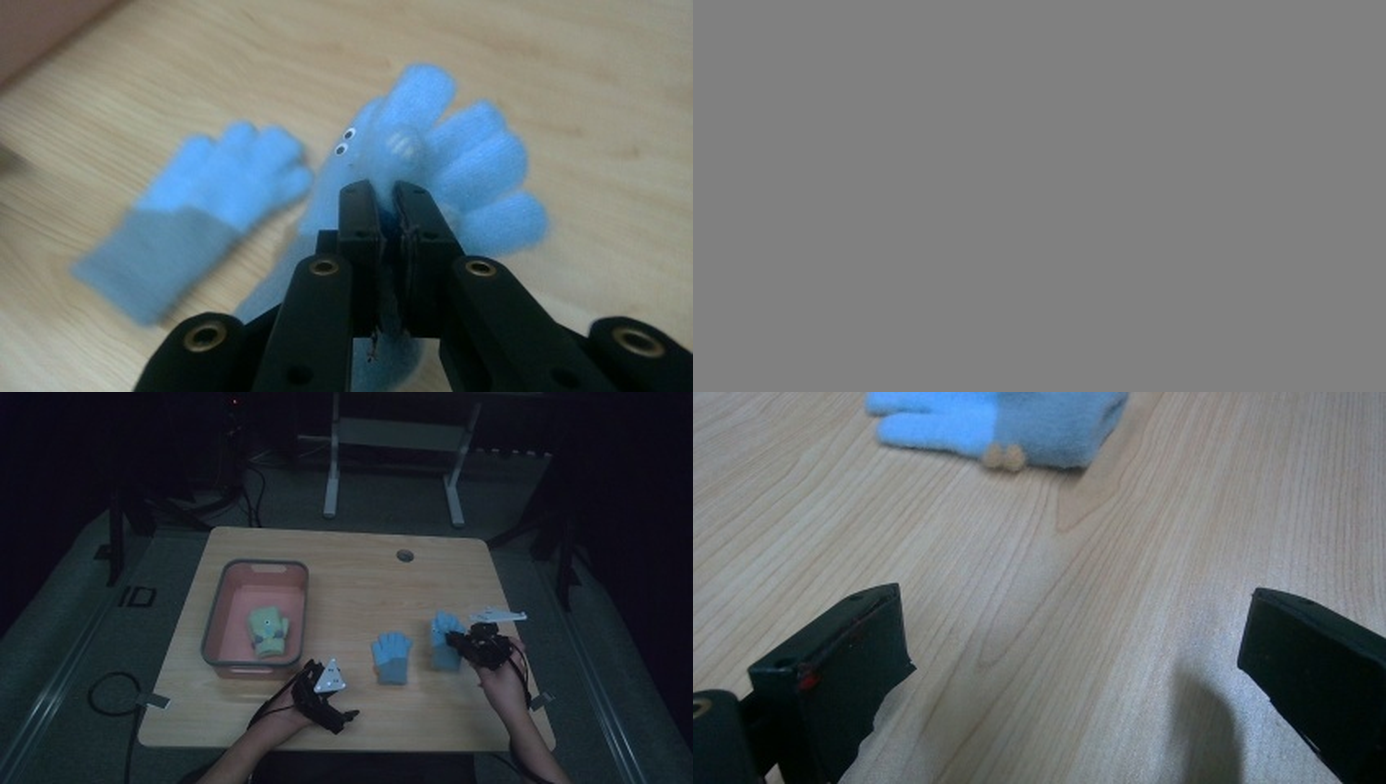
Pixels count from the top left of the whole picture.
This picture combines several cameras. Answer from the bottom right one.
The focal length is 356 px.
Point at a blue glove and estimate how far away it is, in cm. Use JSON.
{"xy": [1020, 423], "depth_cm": 14.9}
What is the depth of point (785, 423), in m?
0.180
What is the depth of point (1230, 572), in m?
0.124
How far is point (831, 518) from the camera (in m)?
0.144
